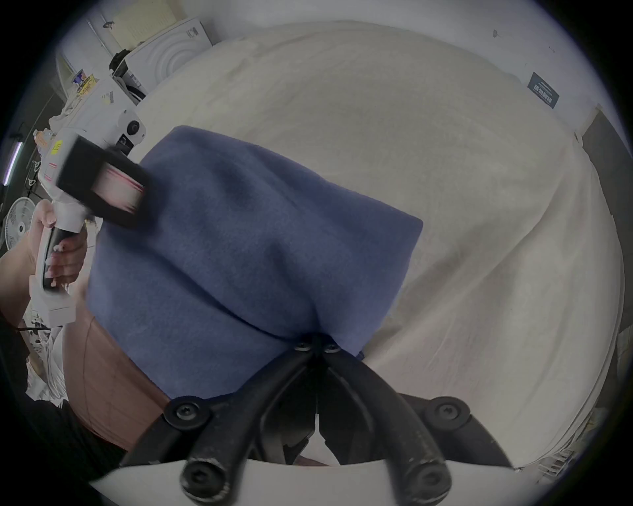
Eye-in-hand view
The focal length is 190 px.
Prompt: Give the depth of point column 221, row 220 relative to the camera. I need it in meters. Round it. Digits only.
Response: 0.12

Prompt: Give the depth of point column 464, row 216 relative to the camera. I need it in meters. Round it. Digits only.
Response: 0.10

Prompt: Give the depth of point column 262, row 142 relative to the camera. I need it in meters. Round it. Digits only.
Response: 0.14

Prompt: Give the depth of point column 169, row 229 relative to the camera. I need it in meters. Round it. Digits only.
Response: 0.12

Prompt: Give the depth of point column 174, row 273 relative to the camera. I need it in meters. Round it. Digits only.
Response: 0.11

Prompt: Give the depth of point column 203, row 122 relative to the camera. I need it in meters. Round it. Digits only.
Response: 0.17

